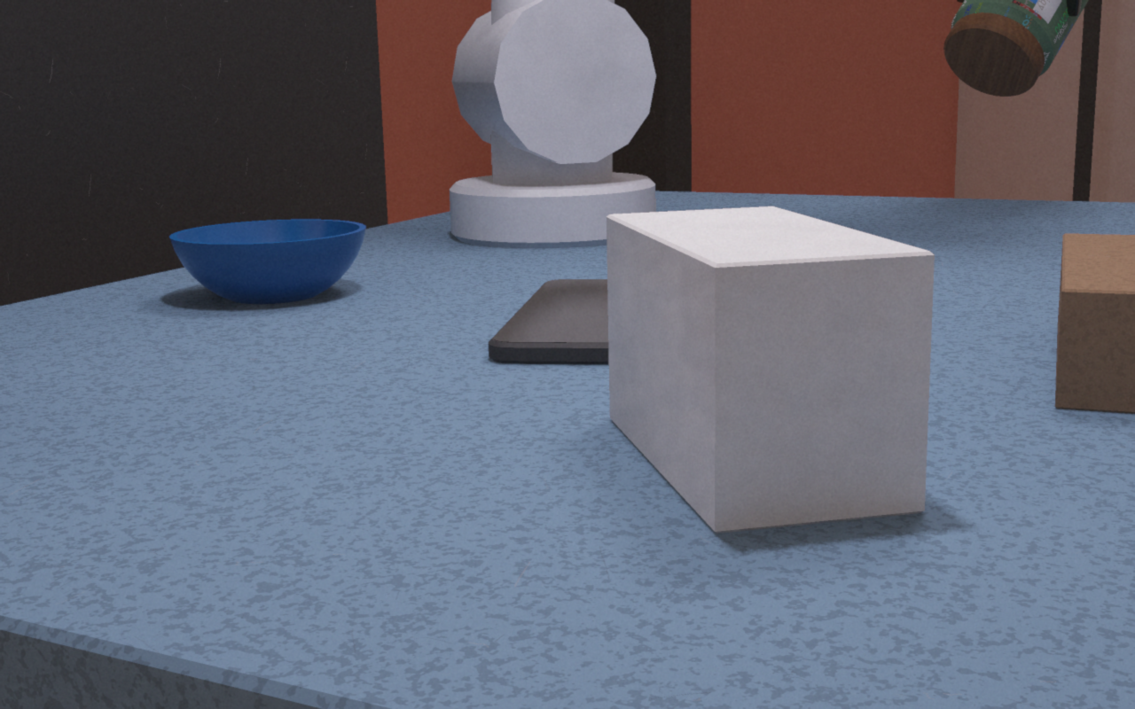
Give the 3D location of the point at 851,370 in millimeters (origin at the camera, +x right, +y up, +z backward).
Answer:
(66, -4, -301)

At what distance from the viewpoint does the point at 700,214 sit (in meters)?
0.382

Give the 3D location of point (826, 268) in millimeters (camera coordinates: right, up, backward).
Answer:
(59, 19, -295)

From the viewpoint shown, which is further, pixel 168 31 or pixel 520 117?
pixel 168 31

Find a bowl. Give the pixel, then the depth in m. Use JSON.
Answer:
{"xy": [270, 261], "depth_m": 0.587}

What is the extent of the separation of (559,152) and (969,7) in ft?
1.074

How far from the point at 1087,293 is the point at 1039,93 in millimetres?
3811

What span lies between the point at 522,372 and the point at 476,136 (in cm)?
282.5

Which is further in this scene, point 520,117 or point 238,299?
point 520,117

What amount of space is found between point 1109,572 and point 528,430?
17.4 centimetres

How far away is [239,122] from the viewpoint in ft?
3.421

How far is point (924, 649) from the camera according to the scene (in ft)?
0.796

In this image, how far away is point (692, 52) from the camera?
355.1 centimetres

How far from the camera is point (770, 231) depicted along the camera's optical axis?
340mm

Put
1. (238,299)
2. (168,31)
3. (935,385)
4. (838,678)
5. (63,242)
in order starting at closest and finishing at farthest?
(838,678) < (935,385) < (238,299) < (63,242) < (168,31)

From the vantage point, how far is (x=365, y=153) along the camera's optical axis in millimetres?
1198

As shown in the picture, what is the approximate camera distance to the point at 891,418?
30.6 cm

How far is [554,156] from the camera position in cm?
76.9
